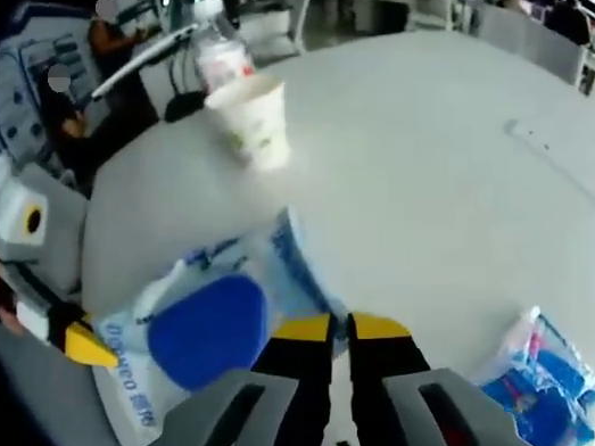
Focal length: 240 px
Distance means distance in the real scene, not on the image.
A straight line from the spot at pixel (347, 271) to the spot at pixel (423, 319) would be 6.2 centimetres long.
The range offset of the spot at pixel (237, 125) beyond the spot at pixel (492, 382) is 11.1 centimetres.
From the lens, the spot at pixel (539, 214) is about 13.8 centimetres away.
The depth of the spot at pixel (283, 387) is 5.6 centimetres.
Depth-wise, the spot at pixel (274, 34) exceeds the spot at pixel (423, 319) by 119.0 centimetres.
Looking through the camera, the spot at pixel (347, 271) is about 16.2 centimetres away.
